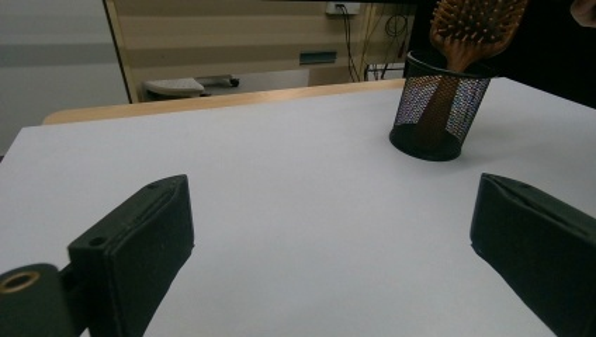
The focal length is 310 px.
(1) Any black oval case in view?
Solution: No
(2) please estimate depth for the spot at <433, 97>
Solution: 30.1 cm
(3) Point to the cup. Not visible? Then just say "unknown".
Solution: <437, 115>
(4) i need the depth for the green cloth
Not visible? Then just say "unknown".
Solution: unknown
